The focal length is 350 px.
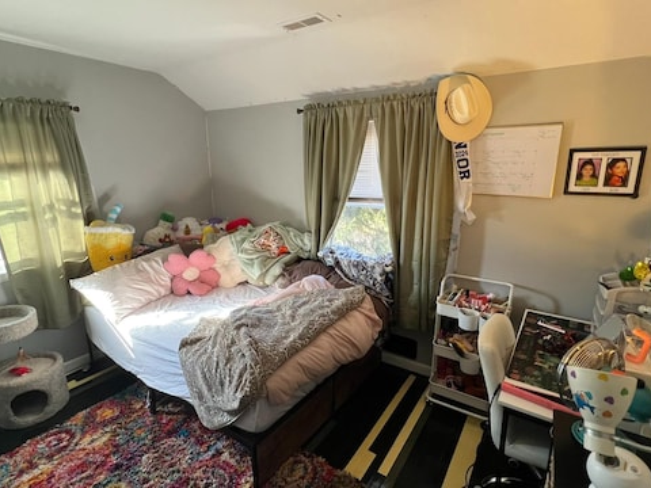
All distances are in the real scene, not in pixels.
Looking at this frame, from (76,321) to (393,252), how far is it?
2.55m

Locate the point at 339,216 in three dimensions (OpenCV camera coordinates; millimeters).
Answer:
(110, -217, 2758)

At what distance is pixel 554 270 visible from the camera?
2.15 metres

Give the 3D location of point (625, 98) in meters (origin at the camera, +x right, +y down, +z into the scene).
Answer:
(1.54, -0.75, 1.83)

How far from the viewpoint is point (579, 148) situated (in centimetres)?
197

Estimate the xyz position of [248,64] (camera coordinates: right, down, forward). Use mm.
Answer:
(-583, -1364, 2664)

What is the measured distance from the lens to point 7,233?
231cm

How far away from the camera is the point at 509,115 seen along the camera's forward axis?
2120 mm

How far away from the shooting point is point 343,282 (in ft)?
8.54

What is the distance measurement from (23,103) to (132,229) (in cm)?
104

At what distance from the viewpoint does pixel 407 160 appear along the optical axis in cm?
241

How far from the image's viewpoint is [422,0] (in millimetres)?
1742

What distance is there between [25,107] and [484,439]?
357 cm

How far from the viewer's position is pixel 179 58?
8.88ft

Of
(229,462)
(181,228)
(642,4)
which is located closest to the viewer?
(642,4)

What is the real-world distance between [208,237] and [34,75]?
5.36 ft

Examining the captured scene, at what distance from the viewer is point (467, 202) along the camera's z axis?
2.27 metres

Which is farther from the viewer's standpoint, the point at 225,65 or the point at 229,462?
the point at 225,65

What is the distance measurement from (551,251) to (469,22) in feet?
4.50

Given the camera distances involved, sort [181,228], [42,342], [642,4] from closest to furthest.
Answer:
1. [642,4]
2. [42,342]
3. [181,228]

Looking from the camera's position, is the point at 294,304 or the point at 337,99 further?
the point at 337,99

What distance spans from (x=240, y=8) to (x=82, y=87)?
1615mm

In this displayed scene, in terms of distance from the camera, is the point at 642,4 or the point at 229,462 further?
the point at 229,462
